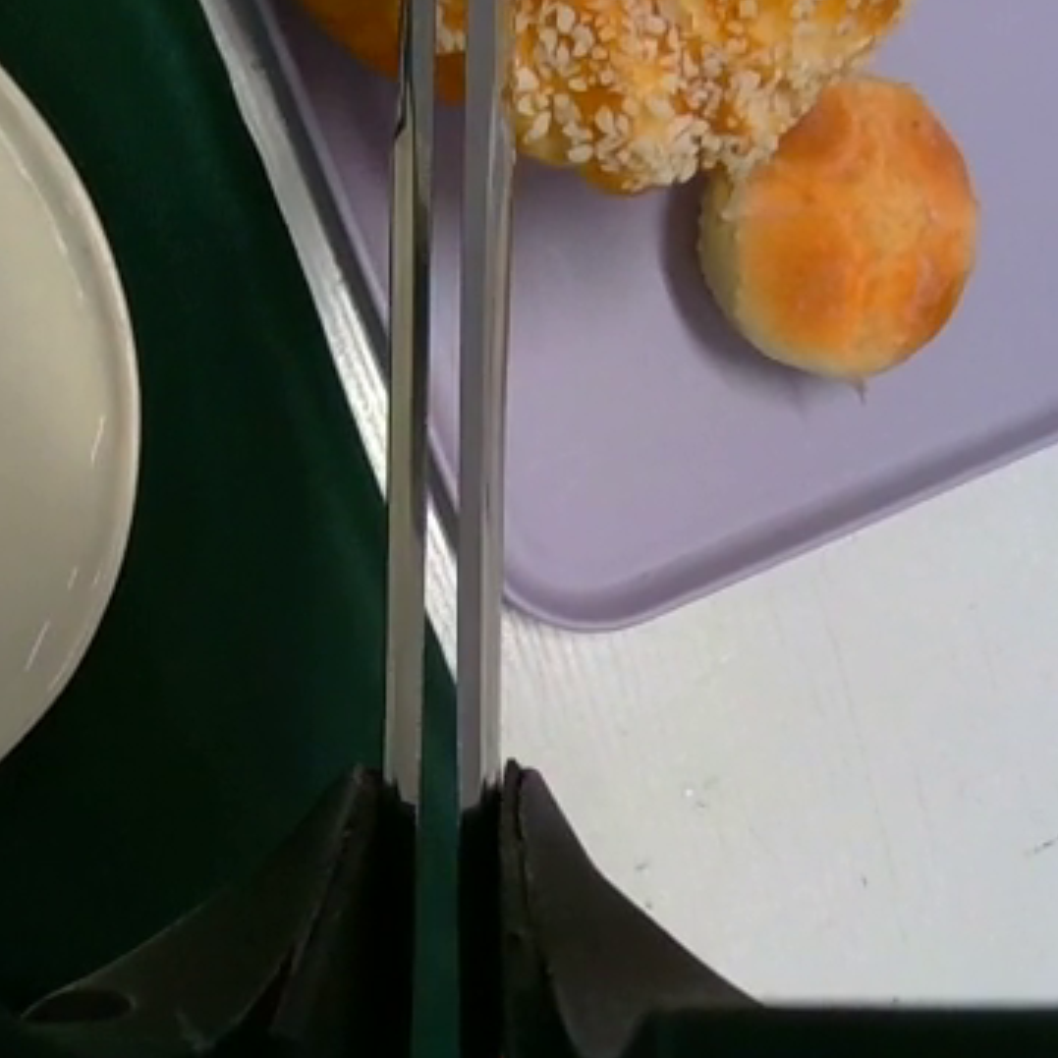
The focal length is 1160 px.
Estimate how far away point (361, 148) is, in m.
0.260
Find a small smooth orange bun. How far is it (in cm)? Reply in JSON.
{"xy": [841, 243], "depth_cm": 25.3}
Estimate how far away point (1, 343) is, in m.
0.241
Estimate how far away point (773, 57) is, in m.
0.199
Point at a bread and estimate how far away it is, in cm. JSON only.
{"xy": [664, 57], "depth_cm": 19.2}
